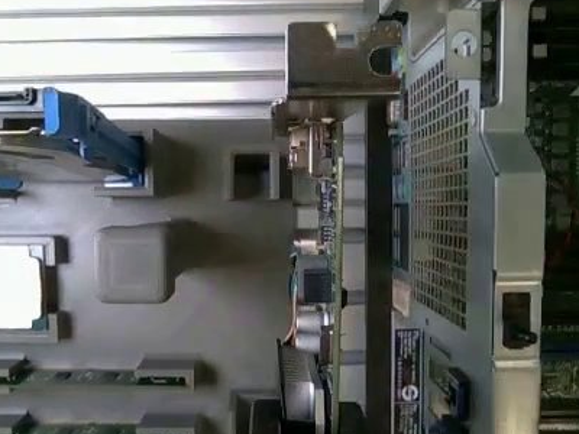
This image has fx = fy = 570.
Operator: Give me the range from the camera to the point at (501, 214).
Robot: 19.4 cm
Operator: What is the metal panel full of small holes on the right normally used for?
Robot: Letting air through for cooling
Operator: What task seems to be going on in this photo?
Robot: Computer parts are being moved between a grey holding tray and an open computer chassis.
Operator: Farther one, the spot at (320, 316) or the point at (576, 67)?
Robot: The point at (576, 67)
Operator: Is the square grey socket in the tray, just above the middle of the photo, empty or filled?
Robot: Empty
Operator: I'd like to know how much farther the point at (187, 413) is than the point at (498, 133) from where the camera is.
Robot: 14.3 cm
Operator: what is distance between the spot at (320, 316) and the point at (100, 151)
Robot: 13.9 cm
